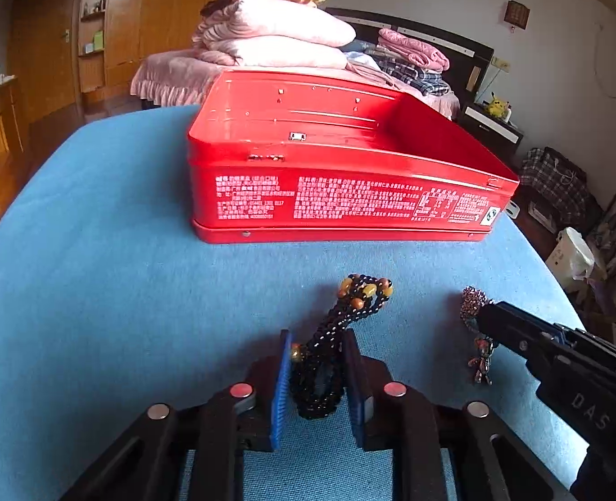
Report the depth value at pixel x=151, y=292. About 133 millimeters.
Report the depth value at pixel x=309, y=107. About 322 millimeters.
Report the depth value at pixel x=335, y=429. About 100 millimeters.
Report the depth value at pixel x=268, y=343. About 125 millimeters.
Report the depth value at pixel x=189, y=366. About 110 millimeters.
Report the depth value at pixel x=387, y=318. About 145 millimeters.
